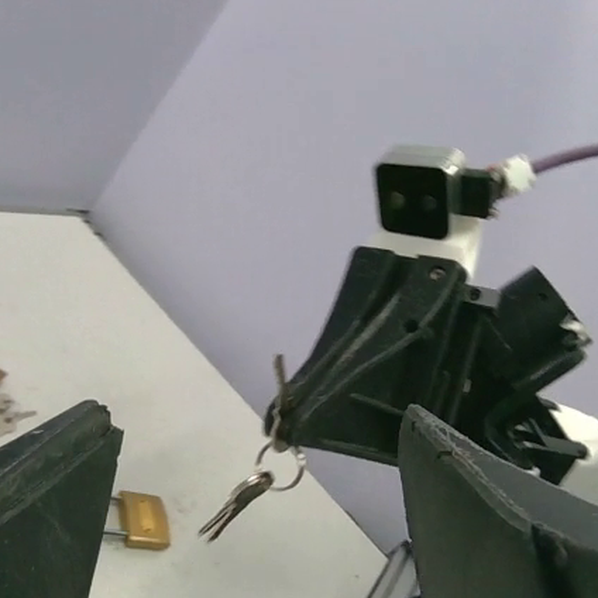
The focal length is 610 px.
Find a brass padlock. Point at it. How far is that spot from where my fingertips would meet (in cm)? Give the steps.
Where the fingertips would meet: at (252, 415), depth ≈ 14.9 cm
Brass padlock: at (141, 529), depth ≈ 57.5 cm
Forward = object depth - fingertip depth = 57.5 - 14.9 = 42.6 cm
Right of the fingertips ≈ -11.9 cm
Down from the fingertips ≈ 15.6 cm
Straight-line distance = √(forward² + right² + down²) = √(42.6² + (-11.9)² + 15.6²) = 46.9 cm
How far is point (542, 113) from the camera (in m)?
0.757
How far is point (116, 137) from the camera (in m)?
0.953
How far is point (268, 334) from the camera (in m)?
0.936
